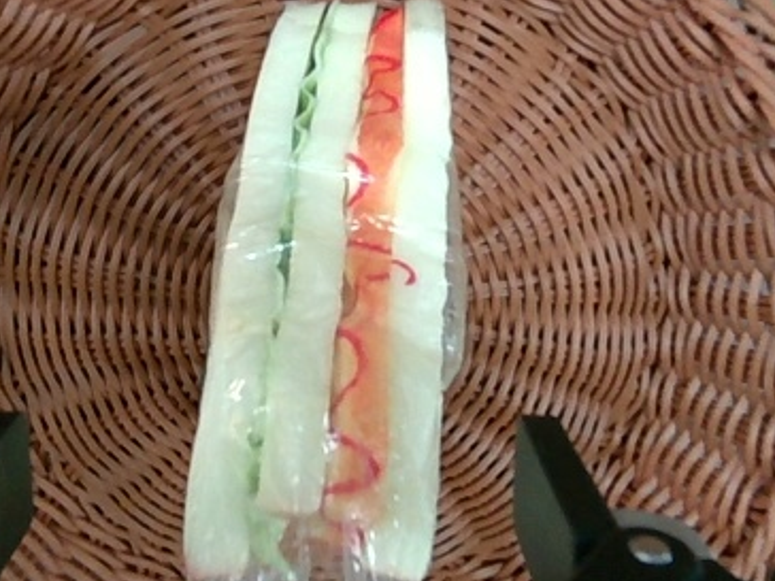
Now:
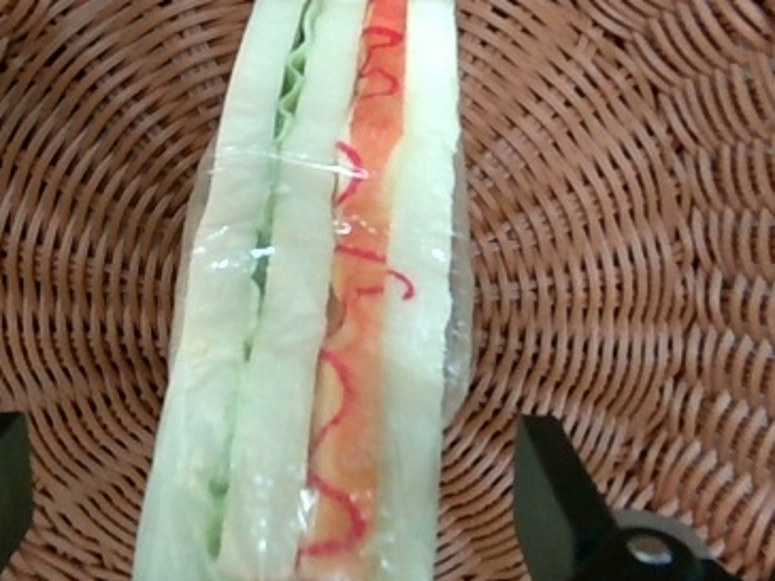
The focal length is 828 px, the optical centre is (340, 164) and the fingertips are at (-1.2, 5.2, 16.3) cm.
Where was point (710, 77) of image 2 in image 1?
[671, 95]
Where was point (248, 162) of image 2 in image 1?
[270, 171]
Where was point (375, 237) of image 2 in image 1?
[382, 232]
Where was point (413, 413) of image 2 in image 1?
[418, 376]
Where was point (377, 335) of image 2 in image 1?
[386, 313]
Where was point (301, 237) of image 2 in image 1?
[318, 233]
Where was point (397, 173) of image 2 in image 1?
[398, 178]
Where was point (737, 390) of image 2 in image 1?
[706, 375]
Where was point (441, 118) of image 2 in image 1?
[436, 131]
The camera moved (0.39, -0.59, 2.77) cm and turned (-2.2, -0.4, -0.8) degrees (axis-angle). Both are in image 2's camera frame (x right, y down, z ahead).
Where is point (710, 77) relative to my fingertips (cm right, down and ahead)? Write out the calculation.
In image 1: (671, 95)
Lens distortion: small
Without the rotation = (671, 95) rotated by (2.2, 0.4, 0.8) degrees = (680, 67)
Shift in x = 680 - 710 = -30 px
Pixels from centre = 680 - 340 = 340 px
Depth = (focal length × move right - pixels from centre × move ahead) / shift = (828 × 0.39 - 340 × 2.77) / (-30) = (322.92 - 941.8) / (-30) = -618.88 / (-30) = 20.6 cm
Right of the camera = (x - centre x) × depth / focal length = (710 - 340) × 20.6 / 828 = 9.2 cm
Down from the camera = (y - centre y) × depth / focal length = (77 - 164) × 20.6 / 828 = -2.2 cm
Offset = (right, down, depth) - fingertips = (9.2, -2.2, 20.6) - (-1.2, 5.2, 16.3) = (10.4, -7.4, 4.3) cm
Would the fingertips close on that exact spot? no
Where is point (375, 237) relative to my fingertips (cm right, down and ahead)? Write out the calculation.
In image 1: (382, 232)
Lens distortion: small
Without the rotation = (382, 232) rotated by (2.2, 0.4, 0.8) degrees = (387, 201)
Shift in y = 201 - 237 = -36 px
Pixels from centre = 201 - 164 = 37 px
Depth = (focal length × move down - pixels from centre × move ahead) / shift = (828 × (-0.59) - 37 × 2.77) / (-36) = (-488.52 - 102.49) / (-36) = -591.01 / (-36) = 16.4 cm
Right of the camera = (x - centre x) × depth / focal length = (375 - 340) × 16.4 / 828 = 0.7 cm
Down from the camera = (y - centre y) × depth / focal length = (237 - 164) × 16.4 / 828 = 1.4 cm
Offset = (right, down, depth) - fingertips = (0.7, 1.4, 16.4) - (-1.2, 5.2, 16.3) = (1.9, -3.8, 0.1) cm
Would the fingertips close on that exact spot? no
